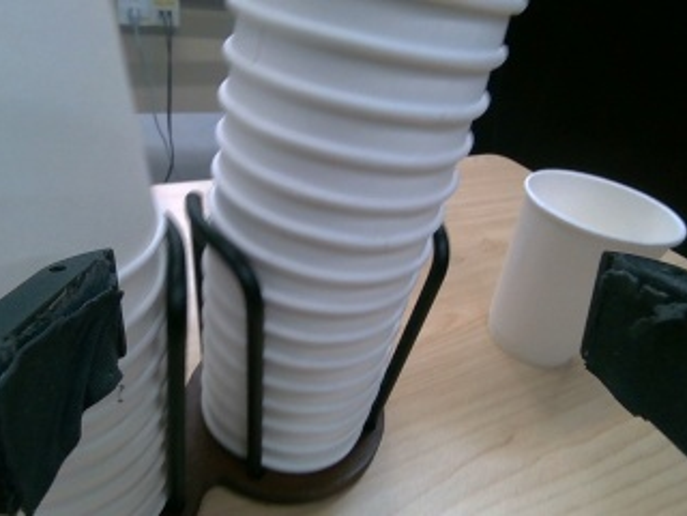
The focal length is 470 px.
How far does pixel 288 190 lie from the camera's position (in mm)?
135

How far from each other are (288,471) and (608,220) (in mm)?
256

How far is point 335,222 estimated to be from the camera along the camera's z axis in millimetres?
140

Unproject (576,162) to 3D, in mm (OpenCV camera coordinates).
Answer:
(623, -257, 1304)

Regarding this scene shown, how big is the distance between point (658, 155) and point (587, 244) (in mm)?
1081

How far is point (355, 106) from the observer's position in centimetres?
12.2

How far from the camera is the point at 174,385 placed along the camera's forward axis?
0.15 metres

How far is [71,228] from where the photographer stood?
104 mm

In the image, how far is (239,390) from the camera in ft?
0.62

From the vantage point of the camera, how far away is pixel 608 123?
1.22 m

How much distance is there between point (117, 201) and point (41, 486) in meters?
0.07

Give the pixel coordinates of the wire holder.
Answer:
(252, 355)

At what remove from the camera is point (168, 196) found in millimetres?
424

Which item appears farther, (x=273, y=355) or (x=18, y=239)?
(x=273, y=355)

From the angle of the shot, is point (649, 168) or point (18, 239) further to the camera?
point (649, 168)

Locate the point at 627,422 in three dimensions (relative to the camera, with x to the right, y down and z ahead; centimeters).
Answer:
(17.1, 9.9, 29.5)

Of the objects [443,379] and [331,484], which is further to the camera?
[443,379]

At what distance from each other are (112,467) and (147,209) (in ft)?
0.28
